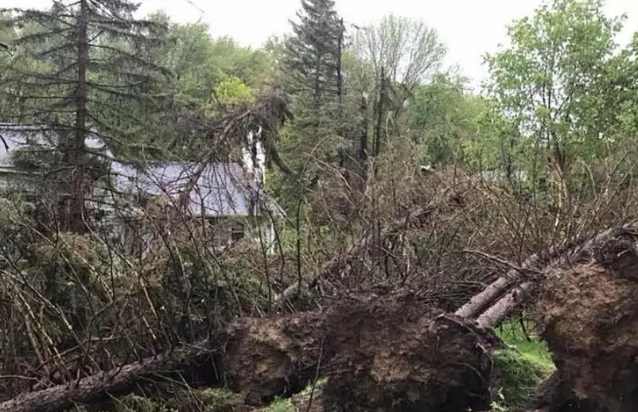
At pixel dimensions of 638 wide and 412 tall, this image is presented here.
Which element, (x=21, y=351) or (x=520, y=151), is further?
(x=520, y=151)

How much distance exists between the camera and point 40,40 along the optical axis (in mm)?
13220

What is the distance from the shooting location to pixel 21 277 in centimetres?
669

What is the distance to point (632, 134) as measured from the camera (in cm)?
1784

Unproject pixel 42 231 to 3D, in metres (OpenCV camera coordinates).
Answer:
(-3.34, 0.30, 8.53)

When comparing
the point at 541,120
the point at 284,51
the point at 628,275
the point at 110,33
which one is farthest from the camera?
the point at 284,51

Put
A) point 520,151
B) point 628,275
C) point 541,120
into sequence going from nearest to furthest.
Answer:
point 628,275, point 520,151, point 541,120

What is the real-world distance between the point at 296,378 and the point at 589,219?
3451 millimetres

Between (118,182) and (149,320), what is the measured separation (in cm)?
690

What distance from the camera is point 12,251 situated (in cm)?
771

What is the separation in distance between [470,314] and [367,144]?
18.6m

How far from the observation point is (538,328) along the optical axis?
4.23m

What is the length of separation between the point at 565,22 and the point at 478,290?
17007 millimetres

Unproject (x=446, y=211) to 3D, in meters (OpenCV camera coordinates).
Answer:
(1.55, 0.07, 8.66)

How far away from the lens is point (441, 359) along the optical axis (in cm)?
568

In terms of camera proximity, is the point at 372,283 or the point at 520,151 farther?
the point at 520,151

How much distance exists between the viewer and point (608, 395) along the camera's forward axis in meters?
3.89

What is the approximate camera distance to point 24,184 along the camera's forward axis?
485 inches

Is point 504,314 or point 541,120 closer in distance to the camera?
point 504,314

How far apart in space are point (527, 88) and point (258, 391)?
61.0 ft

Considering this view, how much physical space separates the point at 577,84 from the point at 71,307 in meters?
18.9

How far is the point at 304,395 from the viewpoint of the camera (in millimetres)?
6773

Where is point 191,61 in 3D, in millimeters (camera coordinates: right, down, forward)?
(-5951, -6726, 33116)
